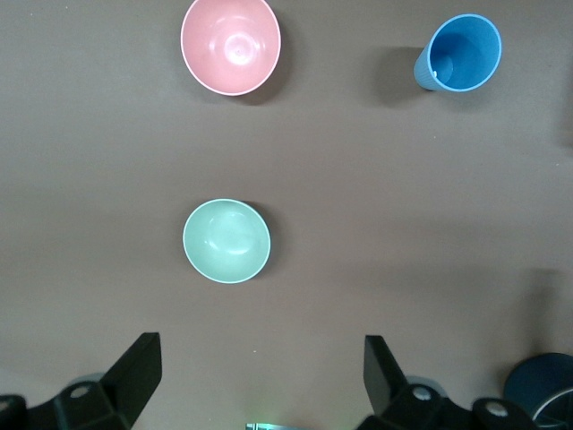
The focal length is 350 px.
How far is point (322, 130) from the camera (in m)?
0.529
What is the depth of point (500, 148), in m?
0.517
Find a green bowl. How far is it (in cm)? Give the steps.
Pixel: (226, 233)
Opposite edges: (183, 241), (269, 241)
Size in pixels = 269 − 183 = 86 px
Physical size ≈ 13.7 cm
Distance from the camera = focal length × physical size ÷ size in pixels = 350 × 13.7 ÷ 86 = 55.8 cm
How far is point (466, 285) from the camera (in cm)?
57.2
